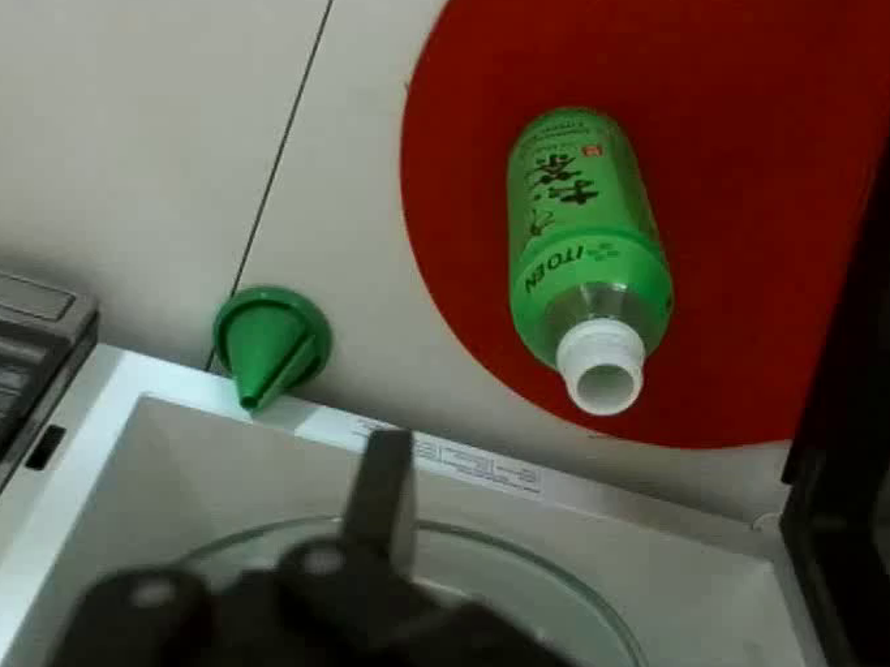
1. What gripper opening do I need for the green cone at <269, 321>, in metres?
0.061
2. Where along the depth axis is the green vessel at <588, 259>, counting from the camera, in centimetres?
37.2
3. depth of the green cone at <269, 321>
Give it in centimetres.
54.9
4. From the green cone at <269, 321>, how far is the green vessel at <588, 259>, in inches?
9.6
